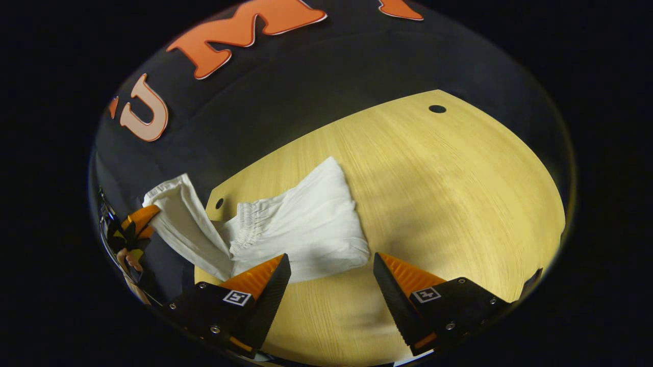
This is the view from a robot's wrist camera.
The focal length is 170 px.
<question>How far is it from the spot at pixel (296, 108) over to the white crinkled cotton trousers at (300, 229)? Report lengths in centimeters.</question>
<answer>41.6 cm</answer>
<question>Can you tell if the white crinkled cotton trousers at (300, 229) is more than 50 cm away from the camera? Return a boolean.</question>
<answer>false</answer>
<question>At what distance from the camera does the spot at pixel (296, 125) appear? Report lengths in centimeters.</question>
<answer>51.8 cm</answer>
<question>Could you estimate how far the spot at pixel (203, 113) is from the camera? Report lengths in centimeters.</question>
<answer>35.7 cm</answer>
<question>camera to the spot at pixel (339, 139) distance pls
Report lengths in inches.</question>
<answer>18.4 in</answer>
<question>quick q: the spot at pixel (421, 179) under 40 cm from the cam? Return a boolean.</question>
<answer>true</answer>
